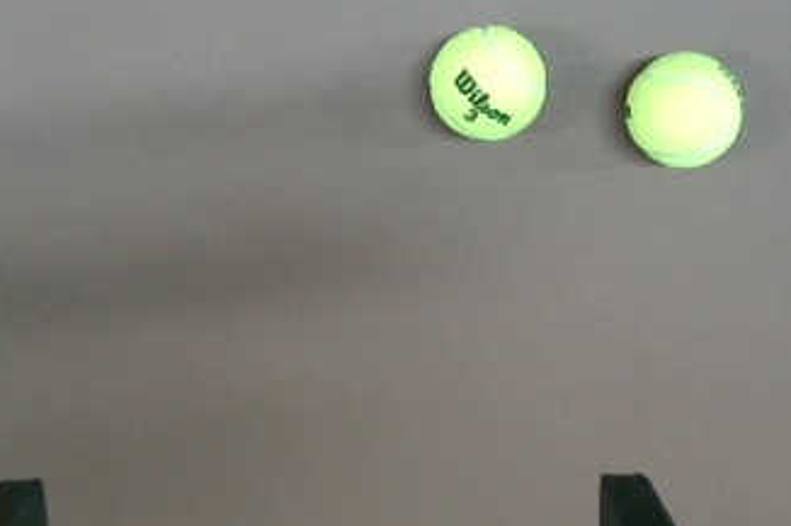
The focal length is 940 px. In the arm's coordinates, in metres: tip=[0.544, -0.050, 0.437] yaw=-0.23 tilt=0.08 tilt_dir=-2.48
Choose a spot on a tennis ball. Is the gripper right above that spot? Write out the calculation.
Tennis ball: at (486, 73)
Spot straight below the gripper: (395, 126)
Gap right in the picture: about 0.053 m
Gap up in the picture: about 0.038 m
Picture right, in the arm's axes = (cos(yaw), sin(yaw)) = (cos(-0.23), sin(-0.23)) = (0.974, -0.228)
Picture up, in the arm's axes = (-sin(yaw), cos(yaw)) = (0.228, 0.974)
Move = gap right * picture right + gap up * picture up = 0.053 * (0.974, -0.228) + 0.038 * (0.228, 0.974) = (0.060, 0.025) m
Goal = tip + move = (0.544, -0.050) + (0.060, 0.025) = (0.604, -0.025) m
Distance to move = sqrt(0.060^2 + 0.025^2) = 0.065 m
Lined up (within 0.02 m)? 0.065 >= 0.02, so no
